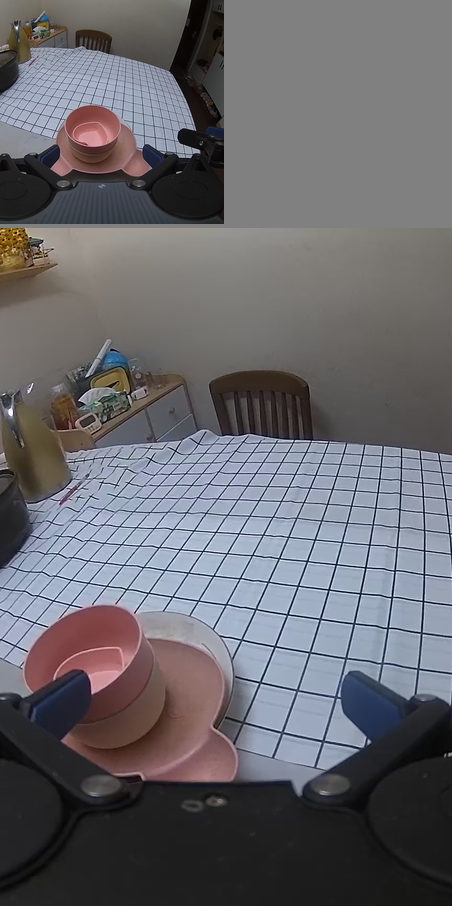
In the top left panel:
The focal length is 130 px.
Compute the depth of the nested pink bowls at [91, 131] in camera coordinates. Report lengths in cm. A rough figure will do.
Around 29 cm.
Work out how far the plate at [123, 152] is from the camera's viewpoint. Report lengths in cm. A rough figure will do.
Around 31 cm.
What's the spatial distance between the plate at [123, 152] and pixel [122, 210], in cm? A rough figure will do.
Around 27 cm.
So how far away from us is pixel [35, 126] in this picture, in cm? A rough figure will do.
Around 35 cm.
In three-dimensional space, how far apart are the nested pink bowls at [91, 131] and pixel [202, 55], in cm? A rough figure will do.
Around 344 cm.
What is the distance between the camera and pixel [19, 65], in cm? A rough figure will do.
Around 59 cm.
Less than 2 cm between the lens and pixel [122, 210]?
No.
